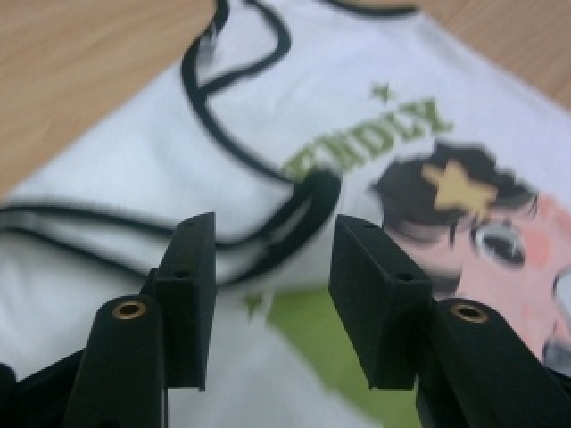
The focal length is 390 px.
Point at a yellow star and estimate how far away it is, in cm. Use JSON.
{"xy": [466, 195], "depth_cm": 19.7}
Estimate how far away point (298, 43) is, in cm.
27.0
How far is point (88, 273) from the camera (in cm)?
15.5
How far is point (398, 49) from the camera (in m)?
0.275
